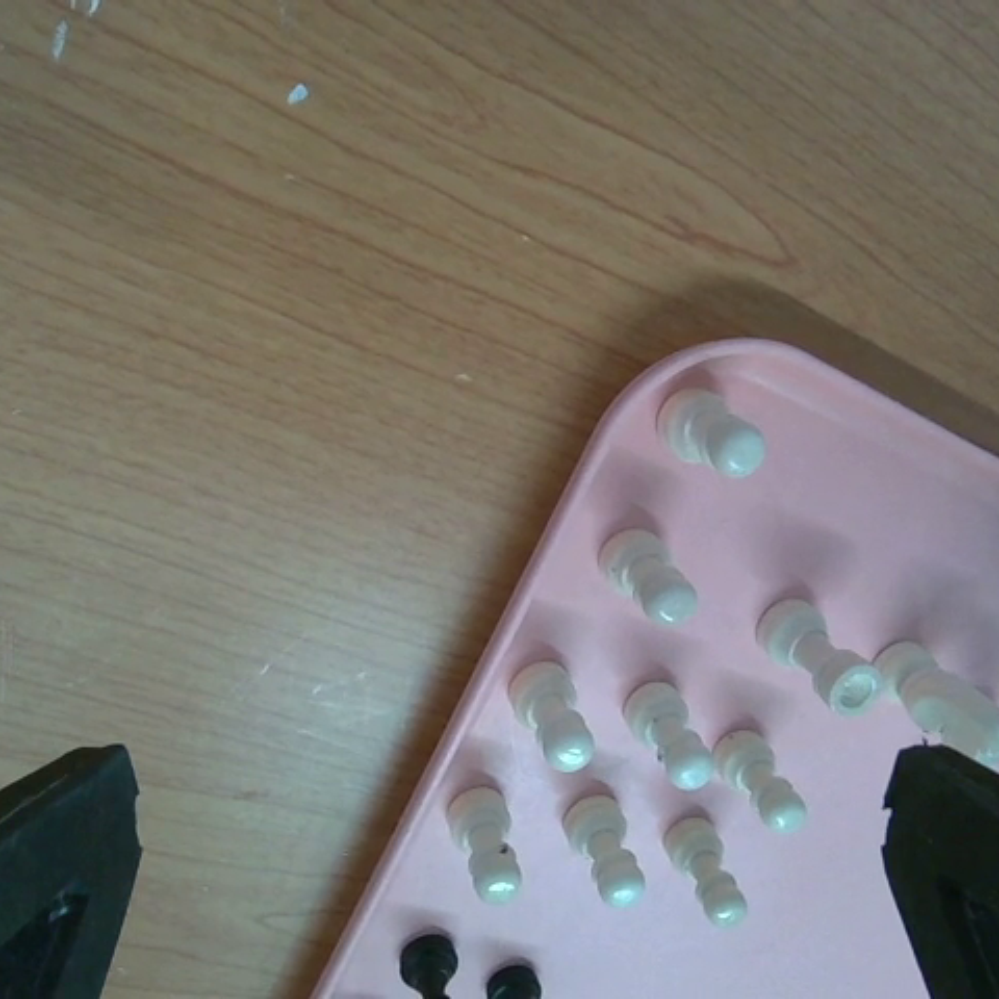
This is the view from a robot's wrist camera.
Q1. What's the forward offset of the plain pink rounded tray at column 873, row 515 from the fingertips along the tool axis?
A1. 4.4 in

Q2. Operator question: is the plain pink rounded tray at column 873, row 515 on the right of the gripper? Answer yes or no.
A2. yes

